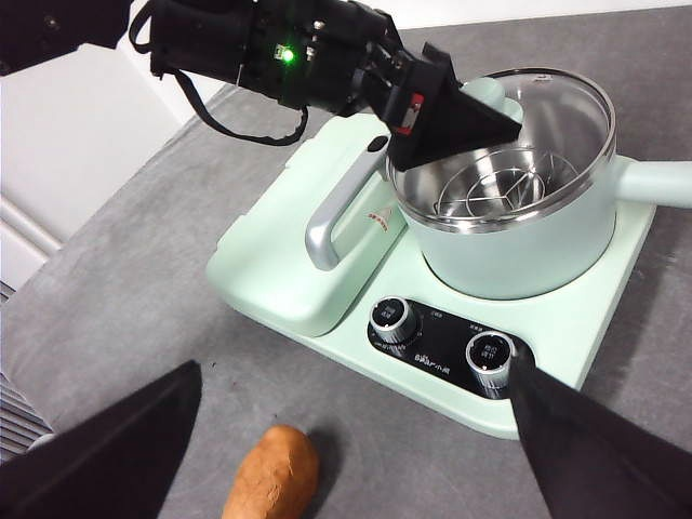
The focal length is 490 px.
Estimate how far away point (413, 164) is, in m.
0.328
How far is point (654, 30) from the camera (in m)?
0.581
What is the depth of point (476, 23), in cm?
76.7
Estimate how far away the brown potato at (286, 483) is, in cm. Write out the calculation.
True size: about 6.1 cm
Endpoints: (240, 466), (314, 494)
Size in pixels = sqrt((314 - 240)^2 + (494 - 466)^2) = 79 px
Distance = focal length * true size / size in pixels = 490 * 6.1 / 79 = 37.8 cm
